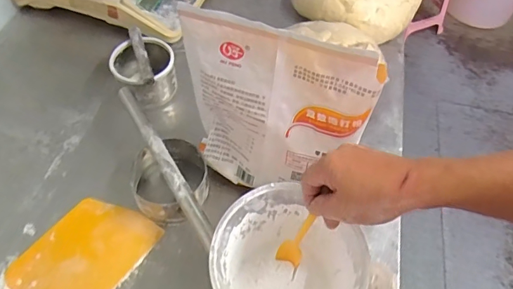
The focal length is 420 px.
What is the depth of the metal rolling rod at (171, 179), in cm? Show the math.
Endpoints: (122, 87), (210, 242)
Real size ≈ 25.6 cm
Size in pixels = √((210 - 122)² + (242 - 87)²) = 178 px
Depth = focal length × real size / size in pixels = 420 × 25.6 / 178 = 60.4 cm
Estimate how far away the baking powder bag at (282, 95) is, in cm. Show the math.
Endpoints: (190, 77), (386, 77)
Real size ≈ 25.0 cm
Size in pixels = 386 - 190 = 196 px
Depth = focal length × real size / size in pixels = 420 × 25.0 / 196 = 53.6 cm
